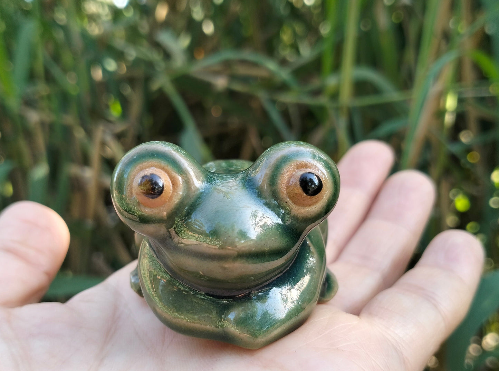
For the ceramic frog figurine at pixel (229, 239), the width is 5.5 centimeters.
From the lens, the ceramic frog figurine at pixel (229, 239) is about 14.6 centimeters away.
